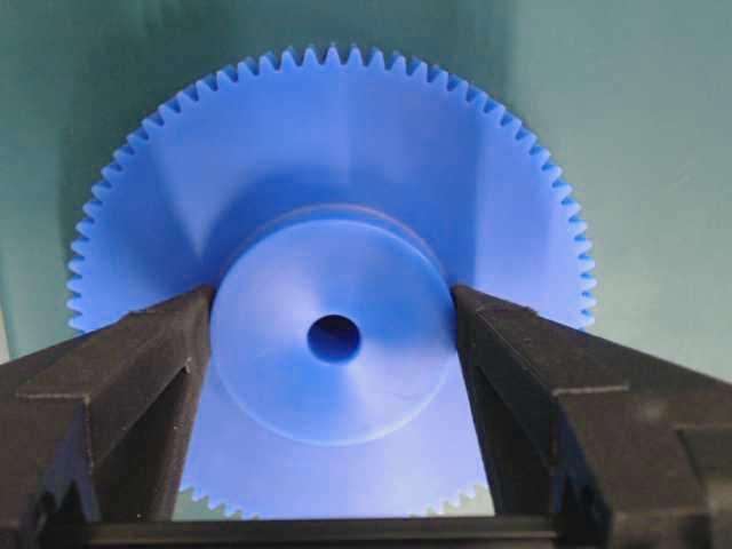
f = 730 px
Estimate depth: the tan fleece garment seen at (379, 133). I don't see any tan fleece garment in this image.
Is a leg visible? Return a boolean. false
